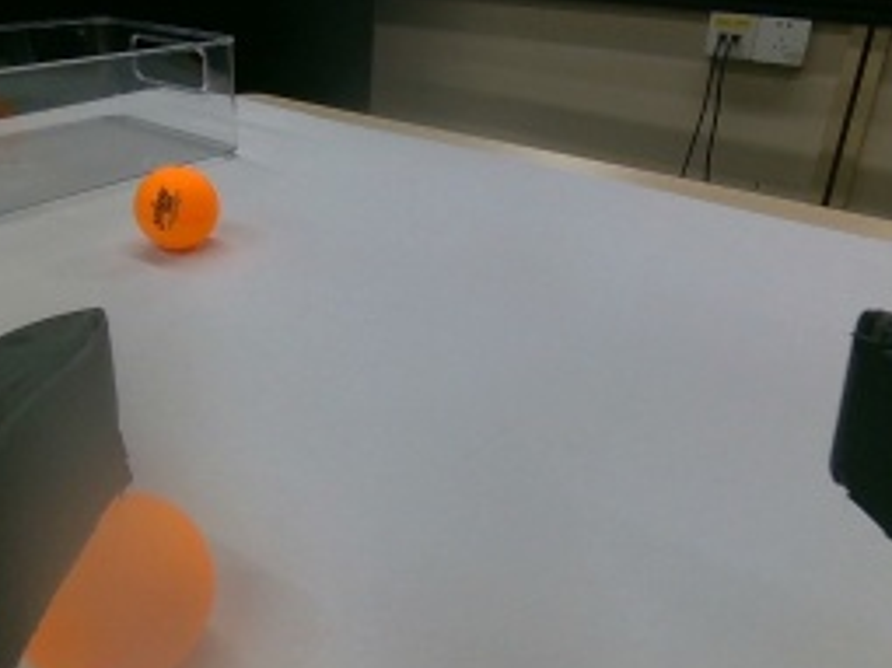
- The camera is staying still. Which way should the orange ball seen at column 176, row 201 move so it's centred from side to side in the photo?
- right
- Looking at the gripper camera image, is the orange ball seen at column 176, row 201 wider than 8 centimetres? Write 1 for yes and 0 for no.
- 0
